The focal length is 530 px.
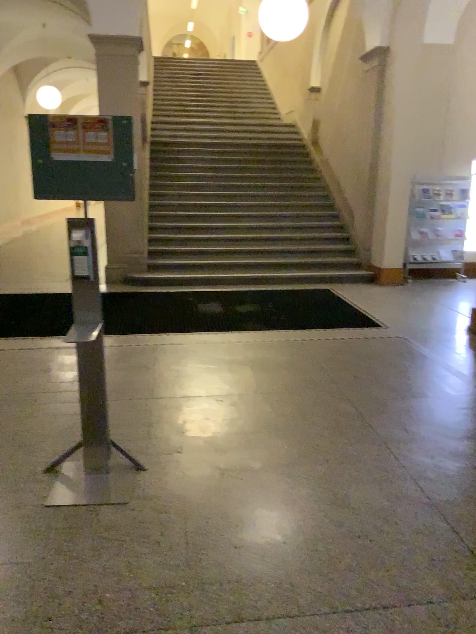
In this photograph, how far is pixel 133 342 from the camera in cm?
494

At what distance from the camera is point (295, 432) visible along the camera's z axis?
3280mm

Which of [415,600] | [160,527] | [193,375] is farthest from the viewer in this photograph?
[193,375]

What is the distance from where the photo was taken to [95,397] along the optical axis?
9.14ft

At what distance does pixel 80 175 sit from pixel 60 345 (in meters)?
2.64

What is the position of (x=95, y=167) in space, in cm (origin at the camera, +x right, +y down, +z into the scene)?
(-71, -74, 263)

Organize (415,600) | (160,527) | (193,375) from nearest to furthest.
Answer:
1. (415,600)
2. (160,527)
3. (193,375)

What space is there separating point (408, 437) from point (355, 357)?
143 centimetres

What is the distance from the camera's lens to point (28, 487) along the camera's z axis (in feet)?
8.75

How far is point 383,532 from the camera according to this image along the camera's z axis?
2.37 meters

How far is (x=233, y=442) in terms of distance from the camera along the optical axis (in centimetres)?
315

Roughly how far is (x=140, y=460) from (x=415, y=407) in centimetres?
189

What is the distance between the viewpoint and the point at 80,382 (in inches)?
111

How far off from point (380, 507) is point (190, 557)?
948 mm

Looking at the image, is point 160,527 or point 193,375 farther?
point 193,375

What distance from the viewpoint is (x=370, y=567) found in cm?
216

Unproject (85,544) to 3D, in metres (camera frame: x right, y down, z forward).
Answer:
(-0.65, 0.97, 2.26)

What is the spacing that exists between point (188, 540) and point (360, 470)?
105cm

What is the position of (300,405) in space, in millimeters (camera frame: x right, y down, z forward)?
(434, 611, 3676)

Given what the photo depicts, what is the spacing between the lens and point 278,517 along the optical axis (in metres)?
2.46

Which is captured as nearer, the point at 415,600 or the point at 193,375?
the point at 415,600

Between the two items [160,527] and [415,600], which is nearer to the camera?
[415,600]

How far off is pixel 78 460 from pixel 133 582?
3.25 ft
